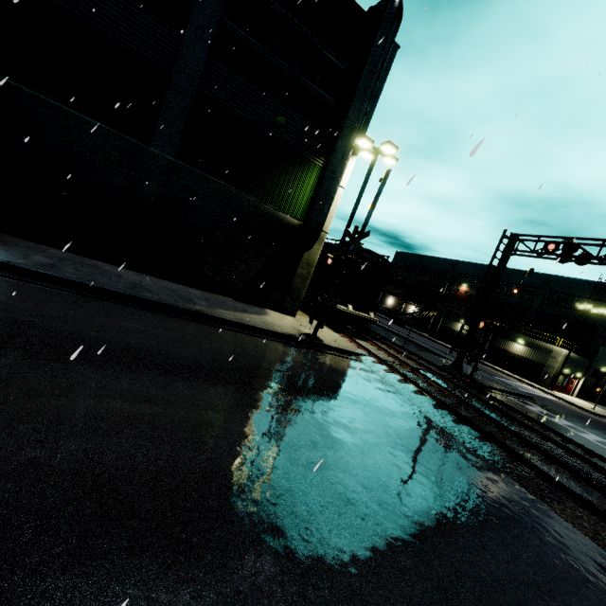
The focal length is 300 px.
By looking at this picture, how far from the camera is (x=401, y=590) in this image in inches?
131

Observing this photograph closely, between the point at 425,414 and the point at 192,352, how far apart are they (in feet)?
24.3

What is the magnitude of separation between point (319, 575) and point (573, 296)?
52.9 metres

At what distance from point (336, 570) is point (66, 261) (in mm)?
11837

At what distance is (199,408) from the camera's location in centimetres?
529

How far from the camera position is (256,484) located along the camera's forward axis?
405cm

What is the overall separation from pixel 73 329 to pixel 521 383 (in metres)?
39.6

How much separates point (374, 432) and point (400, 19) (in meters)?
17.5

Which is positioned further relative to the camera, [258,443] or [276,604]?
[258,443]

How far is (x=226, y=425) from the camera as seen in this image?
5098 mm

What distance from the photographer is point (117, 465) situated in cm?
354

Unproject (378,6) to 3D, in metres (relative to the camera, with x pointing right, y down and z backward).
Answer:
(3.60, -14.21, -14.50)

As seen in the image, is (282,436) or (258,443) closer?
(258,443)

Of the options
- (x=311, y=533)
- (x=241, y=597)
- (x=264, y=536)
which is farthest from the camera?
(x=311, y=533)

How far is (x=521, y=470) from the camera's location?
780cm

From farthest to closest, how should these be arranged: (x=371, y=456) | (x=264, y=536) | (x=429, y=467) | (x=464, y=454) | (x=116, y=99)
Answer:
(x=116, y=99), (x=464, y=454), (x=429, y=467), (x=371, y=456), (x=264, y=536)

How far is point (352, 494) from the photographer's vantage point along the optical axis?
4.59 metres

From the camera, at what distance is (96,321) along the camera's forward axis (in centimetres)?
720

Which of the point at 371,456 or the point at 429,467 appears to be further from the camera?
the point at 429,467

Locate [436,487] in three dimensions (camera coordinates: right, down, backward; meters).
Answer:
(2.50, 3.45, -5.68)

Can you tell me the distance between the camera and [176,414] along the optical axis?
192 inches

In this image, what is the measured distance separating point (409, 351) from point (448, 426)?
11.3m

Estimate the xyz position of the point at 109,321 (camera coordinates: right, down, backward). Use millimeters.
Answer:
(-4788, 457, -7492)
